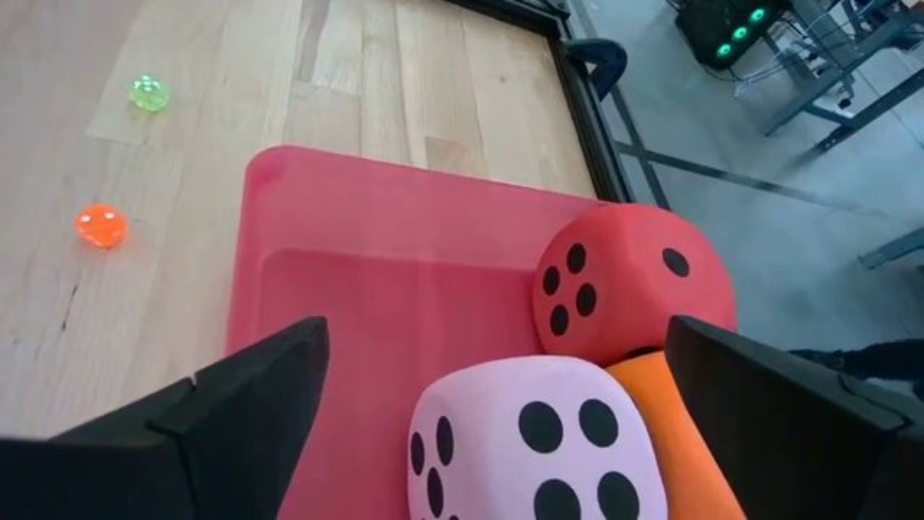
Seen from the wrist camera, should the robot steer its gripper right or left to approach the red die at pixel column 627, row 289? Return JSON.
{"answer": "right"}

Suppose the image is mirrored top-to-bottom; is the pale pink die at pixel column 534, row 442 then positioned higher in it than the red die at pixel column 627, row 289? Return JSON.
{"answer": "yes"}

